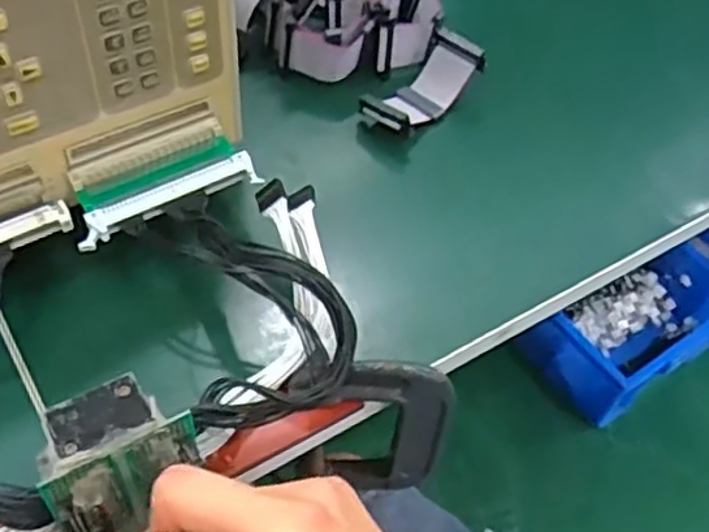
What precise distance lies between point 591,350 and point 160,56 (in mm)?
944

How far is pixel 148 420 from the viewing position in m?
0.316

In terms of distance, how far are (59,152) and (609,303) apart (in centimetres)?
104.2

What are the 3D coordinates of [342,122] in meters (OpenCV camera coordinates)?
(-0.009, -0.107, 0.593)

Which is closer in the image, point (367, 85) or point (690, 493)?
point (367, 85)

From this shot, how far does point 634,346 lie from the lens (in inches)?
53.90

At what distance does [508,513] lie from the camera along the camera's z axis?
1.149m

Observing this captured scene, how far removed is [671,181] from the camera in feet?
2.062

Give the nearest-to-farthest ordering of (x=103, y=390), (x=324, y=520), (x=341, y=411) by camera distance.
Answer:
(x=324, y=520) < (x=103, y=390) < (x=341, y=411)

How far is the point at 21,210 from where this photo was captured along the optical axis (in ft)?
1.434

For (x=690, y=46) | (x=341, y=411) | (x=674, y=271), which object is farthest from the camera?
(x=674, y=271)

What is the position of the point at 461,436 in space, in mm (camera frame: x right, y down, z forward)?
(162, 259, 1205)

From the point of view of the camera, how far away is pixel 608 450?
1196 mm

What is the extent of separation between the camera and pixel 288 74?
0.581 metres

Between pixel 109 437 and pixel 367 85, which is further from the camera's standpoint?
pixel 367 85

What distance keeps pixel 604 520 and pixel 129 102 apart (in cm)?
99.1

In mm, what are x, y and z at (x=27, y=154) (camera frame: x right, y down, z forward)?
(-175, -60, 423)

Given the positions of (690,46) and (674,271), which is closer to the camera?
(690,46)

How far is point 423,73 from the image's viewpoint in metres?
0.579

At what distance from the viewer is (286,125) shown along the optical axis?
0.592 metres

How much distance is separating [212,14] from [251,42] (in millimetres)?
161

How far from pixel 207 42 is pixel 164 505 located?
261 mm

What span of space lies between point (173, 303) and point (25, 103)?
132 mm
